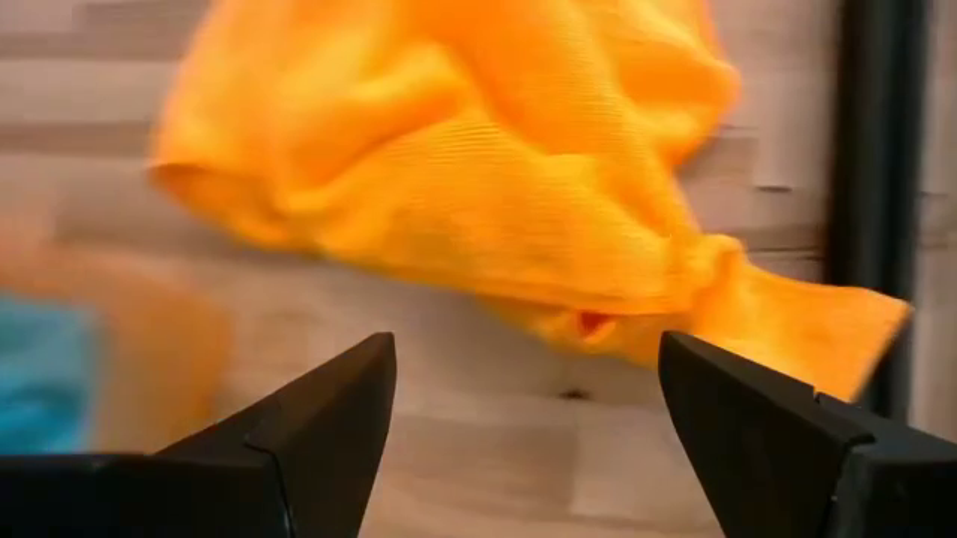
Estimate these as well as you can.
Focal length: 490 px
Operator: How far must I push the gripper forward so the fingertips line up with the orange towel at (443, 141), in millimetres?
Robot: The axial distance from the jaws to the orange towel at (443, 141) is 87 millimetres.
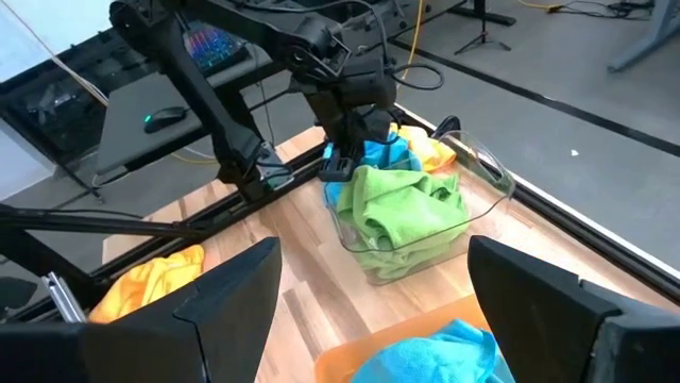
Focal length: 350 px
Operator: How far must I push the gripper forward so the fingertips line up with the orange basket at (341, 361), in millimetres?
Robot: The axial distance from the jaws to the orange basket at (341, 361) is 246 millimetres.
